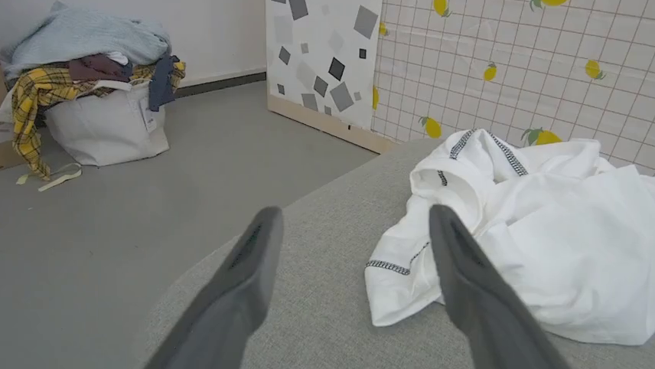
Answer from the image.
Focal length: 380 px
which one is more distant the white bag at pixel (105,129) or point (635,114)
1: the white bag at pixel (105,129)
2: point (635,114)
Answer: 1: the white bag at pixel (105,129)
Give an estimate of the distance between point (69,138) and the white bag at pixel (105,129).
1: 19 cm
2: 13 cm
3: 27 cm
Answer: 2: 13 cm
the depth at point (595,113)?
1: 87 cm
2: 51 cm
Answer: 1: 87 cm
